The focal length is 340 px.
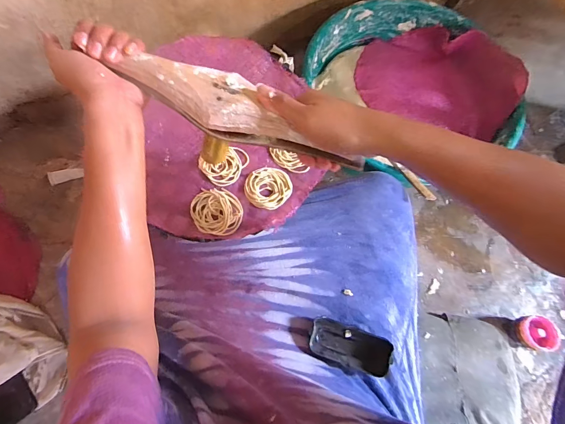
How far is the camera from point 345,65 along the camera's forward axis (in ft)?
2.695

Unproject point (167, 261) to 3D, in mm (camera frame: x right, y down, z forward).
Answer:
(-186, 79, 527)

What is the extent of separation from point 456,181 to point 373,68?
0.559 m

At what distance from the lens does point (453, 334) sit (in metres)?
0.700

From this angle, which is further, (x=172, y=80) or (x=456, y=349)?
(x=456, y=349)

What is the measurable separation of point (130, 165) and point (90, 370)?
193 millimetres

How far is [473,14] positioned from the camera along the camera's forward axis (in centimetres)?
113.4

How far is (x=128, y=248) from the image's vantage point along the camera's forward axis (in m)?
0.336

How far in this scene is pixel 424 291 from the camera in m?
0.779

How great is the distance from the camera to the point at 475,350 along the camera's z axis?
0.693 metres

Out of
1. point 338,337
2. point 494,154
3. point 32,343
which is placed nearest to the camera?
point 494,154

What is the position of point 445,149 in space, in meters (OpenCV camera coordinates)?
(0.139, -0.055, 0.317)

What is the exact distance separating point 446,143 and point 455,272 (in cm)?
55.6

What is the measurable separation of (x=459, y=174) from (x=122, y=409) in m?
0.337

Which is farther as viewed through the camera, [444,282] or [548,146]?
[548,146]

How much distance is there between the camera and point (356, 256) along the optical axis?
544mm

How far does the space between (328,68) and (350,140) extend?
58.0 centimetres

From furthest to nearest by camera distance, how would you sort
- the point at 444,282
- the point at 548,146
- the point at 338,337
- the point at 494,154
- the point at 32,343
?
the point at 548,146, the point at 444,282, the point at 32,343, the point at 338,337, the point at 494,154

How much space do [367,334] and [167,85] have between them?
422mm

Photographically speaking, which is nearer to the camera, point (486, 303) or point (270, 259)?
point (270, 259)

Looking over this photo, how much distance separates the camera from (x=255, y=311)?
51.5 centimetres

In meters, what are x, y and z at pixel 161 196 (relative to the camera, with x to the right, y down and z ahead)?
(-0.176, -0.023, 0.477)

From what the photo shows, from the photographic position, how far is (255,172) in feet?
1.666
